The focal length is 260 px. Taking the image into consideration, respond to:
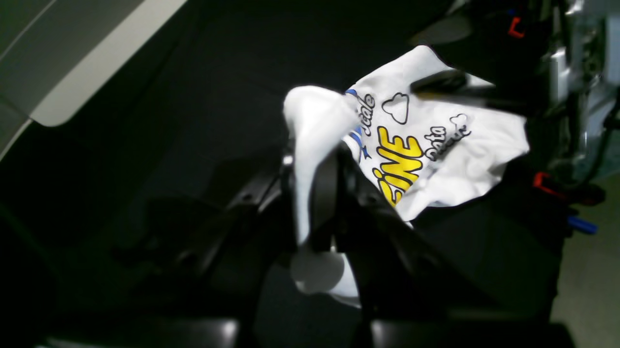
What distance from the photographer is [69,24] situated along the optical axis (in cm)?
34.6

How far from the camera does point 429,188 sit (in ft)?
1.21

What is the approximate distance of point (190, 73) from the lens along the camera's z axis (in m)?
0.40

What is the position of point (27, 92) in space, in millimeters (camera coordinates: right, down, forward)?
(-381, -112, 340)

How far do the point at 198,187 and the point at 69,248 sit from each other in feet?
0.53

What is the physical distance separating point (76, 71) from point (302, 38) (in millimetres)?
340

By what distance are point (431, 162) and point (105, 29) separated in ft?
1.73

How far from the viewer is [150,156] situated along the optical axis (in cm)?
35.1

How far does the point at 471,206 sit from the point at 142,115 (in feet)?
1.59

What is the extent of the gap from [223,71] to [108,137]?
0.600 ft

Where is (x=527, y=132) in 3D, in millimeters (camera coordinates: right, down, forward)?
(345, -73, 424)

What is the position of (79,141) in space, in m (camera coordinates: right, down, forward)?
(-0.315, -0.047, 0.347)

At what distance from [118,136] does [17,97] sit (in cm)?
13.1

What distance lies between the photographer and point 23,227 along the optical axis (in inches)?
12.18

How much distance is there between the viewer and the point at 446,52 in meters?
0.46

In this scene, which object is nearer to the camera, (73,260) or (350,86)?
(73,260)

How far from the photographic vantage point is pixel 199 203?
0.34 metres

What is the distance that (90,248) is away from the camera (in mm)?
310

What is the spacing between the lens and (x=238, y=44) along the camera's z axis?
1.380 feet
